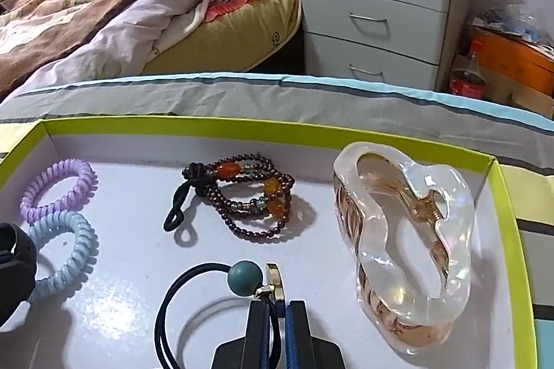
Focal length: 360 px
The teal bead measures 0.5 in across.
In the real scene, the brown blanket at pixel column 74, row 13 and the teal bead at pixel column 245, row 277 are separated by 41.3 in, point to point.
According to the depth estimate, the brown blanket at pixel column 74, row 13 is 30.3 in from the camera.
